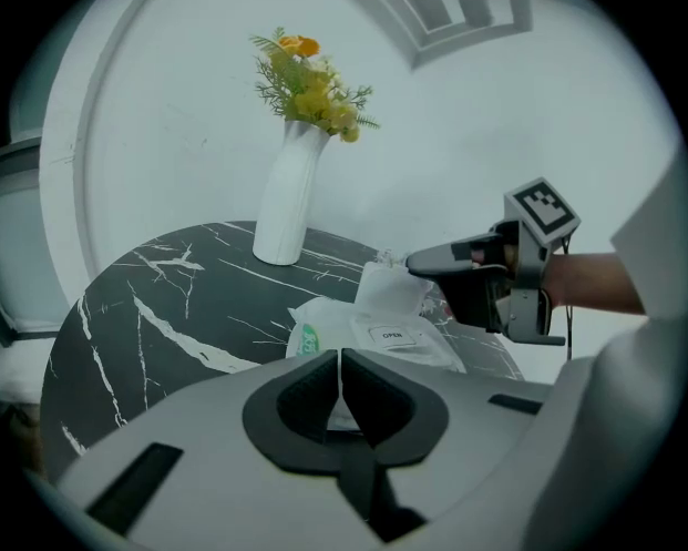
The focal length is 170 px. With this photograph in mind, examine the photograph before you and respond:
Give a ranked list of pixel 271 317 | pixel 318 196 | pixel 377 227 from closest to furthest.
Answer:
pixel 271 317 → pixel 318 196 → pixel 377 227

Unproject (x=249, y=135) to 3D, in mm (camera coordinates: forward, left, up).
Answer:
(321, 244, 365)

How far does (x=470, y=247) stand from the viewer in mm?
141

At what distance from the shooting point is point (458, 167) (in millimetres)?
464

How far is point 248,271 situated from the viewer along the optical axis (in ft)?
0.801

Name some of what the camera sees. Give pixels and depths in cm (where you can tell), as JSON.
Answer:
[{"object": "pack", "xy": [373, 333]}, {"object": "white wipe", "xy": [383, 286], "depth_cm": 17.5}]

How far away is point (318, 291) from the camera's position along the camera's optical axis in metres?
0.268

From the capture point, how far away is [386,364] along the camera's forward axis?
0.085 meters

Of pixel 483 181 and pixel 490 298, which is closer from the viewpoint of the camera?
pixel 490 298

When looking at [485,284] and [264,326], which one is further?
[264,326]

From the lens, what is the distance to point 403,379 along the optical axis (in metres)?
0.070

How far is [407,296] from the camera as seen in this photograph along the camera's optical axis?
18.2 centimetres

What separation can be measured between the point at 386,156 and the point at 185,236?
77.8 centimetres

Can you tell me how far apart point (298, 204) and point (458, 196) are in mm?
547

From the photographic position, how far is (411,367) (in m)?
0.080

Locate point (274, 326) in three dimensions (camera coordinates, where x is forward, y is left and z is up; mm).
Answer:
(176, 79, -58)

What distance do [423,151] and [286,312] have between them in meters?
0.739

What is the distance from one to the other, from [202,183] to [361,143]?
0.573 metres
